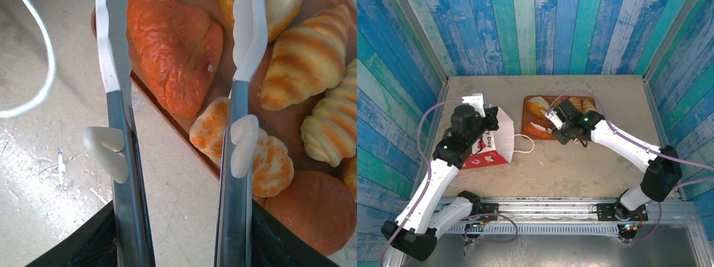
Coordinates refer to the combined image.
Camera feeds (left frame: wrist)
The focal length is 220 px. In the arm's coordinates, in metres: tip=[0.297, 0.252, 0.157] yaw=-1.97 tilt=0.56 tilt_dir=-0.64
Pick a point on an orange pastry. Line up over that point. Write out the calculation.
Orange pastry: pixel (172, 53)
Spot straight below the gripper: (162, 169)
Gap right in the image ≈ 0.007 m
Gap up in the image ≈ 0.112 m
Image right, in the arm's axes = (cos(yaw), sin(yaw)) = (cos(-1.97), sin(-1.97)) = (-0.389, -0.921)
Image up, in the arm's axes = (-sin(yaw), cos(yaw)) = (0.921, -0.389)
Move = gap right × image right + gap up × image up = 0.007 × (-0.389, -0.921) + 0.112 × (0.921, -0.389) = (0.100, -0.050) m
Goal = tip + move = (0.297, 0.252) + (0.100, -0.050) = (0.397, 0.202) m
Distance to move = √(0.100² + (-0.050)²) = 0.112 m
Lined up before moving (within 0.02 m)? 0.112 ≥ 0.02, so no
